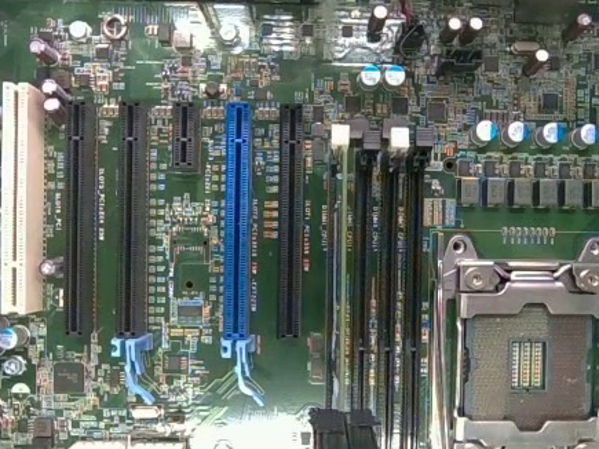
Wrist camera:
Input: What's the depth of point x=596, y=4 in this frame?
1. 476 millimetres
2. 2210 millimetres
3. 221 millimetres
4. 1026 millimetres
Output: 3
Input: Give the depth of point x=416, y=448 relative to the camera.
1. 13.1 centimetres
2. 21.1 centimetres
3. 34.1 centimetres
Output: 2
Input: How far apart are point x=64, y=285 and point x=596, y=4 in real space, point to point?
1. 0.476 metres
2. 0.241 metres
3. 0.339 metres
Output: 2
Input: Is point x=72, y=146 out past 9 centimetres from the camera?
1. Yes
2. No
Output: 1
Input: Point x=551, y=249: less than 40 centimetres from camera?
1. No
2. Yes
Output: 2
